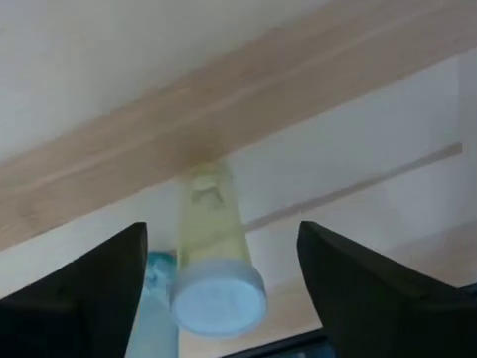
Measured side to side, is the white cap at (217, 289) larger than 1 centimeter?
Yes.

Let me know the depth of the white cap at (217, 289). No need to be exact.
Roughly 8 centimeters.

